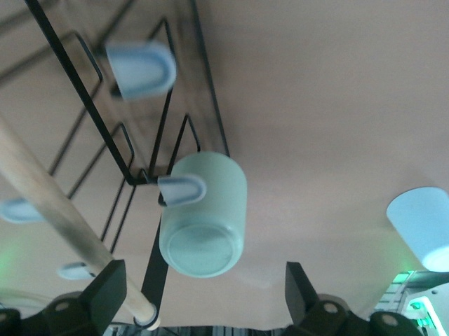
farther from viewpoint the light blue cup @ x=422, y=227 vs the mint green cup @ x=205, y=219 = light blue cup
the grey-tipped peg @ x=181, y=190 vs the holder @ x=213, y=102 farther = holder
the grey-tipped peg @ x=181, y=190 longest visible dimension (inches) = 1.0
